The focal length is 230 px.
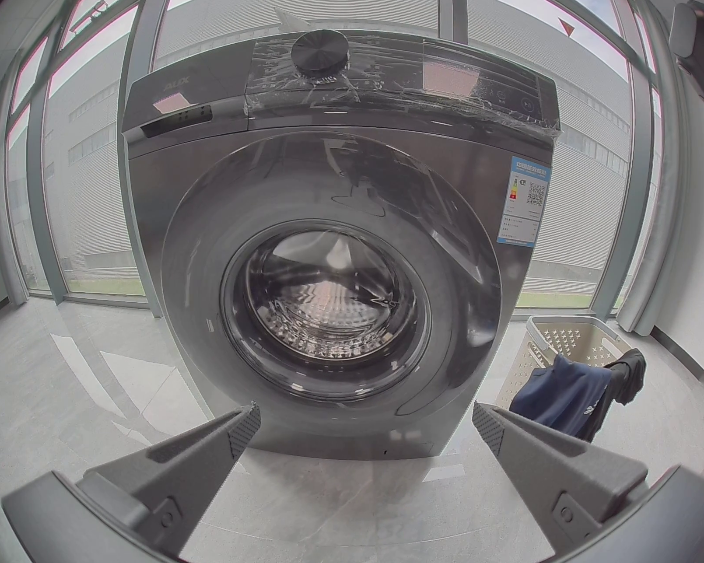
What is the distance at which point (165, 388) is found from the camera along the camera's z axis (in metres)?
0.67

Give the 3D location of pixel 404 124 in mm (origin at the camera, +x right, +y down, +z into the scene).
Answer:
(54, -165, 208)

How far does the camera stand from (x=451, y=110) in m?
0.20

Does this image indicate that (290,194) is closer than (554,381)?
Yes

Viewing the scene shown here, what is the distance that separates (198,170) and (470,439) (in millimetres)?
886

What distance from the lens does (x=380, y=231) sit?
250 mm

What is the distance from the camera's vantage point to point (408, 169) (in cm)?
21.9

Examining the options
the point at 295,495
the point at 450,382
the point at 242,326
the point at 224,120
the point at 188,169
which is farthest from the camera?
the point at 295,495

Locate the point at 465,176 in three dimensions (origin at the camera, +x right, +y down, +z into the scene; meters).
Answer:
(0.127, -0.120, 0.228)

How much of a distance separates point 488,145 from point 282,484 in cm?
78.2

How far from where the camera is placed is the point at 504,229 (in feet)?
0.82

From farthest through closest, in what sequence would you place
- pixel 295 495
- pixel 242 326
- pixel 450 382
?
pixel 295 495
pixel 242 326
pixel 450 382

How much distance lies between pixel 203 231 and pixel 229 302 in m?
0.12

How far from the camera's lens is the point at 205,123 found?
0.686 feet

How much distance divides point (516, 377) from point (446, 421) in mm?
331

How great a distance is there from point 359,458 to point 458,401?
31.6cm

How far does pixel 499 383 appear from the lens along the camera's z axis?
29.34 inches

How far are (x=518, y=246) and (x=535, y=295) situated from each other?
133.5 centimetres

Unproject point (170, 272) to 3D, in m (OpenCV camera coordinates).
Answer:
(-0.244, -0.015, 0.260)

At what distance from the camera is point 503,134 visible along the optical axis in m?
0.20

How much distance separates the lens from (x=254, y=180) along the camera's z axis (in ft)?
0.74

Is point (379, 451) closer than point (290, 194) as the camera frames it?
No

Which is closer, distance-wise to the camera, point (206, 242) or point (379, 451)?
point (206, 242)
